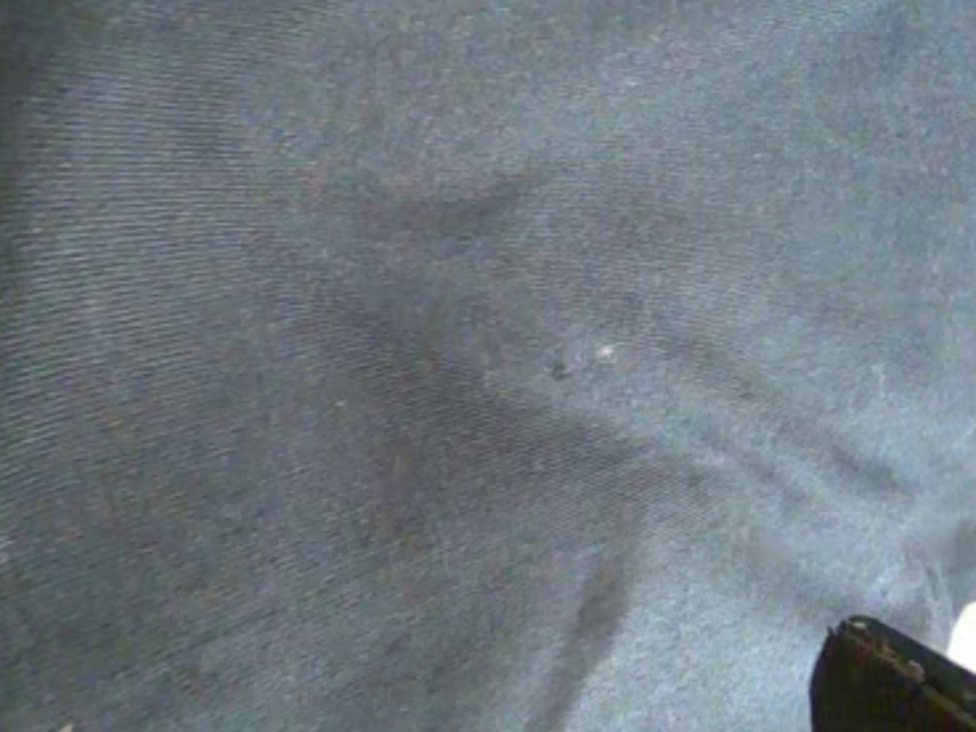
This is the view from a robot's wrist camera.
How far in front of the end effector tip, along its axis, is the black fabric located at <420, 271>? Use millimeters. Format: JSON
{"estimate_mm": 42}

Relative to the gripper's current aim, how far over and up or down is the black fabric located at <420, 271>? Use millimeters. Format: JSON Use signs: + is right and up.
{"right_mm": 2, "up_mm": 28}

